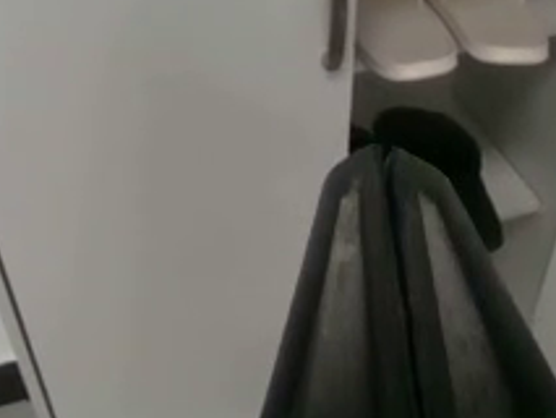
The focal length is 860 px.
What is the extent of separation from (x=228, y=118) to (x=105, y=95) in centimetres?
7.3

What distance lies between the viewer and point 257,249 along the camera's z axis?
581 millimetres

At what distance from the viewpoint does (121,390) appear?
25.15 inches

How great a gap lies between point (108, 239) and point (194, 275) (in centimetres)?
7.2

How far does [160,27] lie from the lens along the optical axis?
44.9 cm

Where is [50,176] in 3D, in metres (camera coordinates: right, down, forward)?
(-0.127, -0.018, 0.489)

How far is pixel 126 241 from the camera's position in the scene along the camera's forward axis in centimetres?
54.0

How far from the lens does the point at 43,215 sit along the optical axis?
0.506m

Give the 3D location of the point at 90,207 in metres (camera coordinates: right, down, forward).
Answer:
(-0.110, 0.000, 0.514)

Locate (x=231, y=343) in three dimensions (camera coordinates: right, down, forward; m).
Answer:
(-0.034, 0.101, 0.642)

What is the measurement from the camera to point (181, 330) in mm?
614

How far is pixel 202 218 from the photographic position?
547 millimetres

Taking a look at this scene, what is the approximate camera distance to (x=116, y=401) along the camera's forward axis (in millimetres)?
646

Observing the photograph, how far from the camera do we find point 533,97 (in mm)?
748
